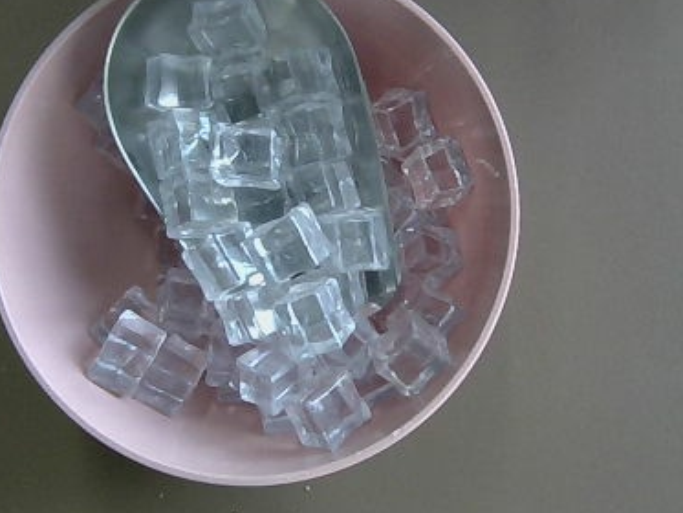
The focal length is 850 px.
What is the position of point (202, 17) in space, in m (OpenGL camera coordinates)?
(-0.053, 0.091, -0.325)

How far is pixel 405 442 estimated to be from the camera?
15.69 inches

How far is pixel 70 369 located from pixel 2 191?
7.3cm

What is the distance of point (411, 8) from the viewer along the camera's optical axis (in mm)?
320

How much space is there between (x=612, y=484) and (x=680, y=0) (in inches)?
9.19

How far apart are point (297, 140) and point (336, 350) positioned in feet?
0.268

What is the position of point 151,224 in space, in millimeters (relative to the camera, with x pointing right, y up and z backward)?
(-88, 15, -395)

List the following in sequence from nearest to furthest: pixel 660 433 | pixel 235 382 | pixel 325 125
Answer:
pixel 325 125, pixel 235 382, pixel 660 433

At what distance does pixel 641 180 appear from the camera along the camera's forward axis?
0.401 metres

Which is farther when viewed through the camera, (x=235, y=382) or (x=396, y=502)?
(x=396, y=502)

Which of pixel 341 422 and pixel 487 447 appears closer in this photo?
pixel 341 422

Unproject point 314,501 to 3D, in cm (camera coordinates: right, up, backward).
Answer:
(-1.3, -11.5, -39.9)

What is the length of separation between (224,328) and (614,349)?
0.186m

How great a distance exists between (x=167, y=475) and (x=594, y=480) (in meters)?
0.201

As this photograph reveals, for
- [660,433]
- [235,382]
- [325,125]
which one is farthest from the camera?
[660,433]

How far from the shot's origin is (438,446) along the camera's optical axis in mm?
397

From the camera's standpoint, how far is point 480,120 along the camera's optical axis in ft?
1.075

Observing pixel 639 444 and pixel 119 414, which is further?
pixel 639 444

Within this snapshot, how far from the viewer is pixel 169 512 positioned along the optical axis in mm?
403

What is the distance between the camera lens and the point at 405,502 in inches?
15.58

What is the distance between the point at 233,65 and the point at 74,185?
87mm

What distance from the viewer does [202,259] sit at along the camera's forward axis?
0.325 m

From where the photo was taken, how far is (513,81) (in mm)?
410
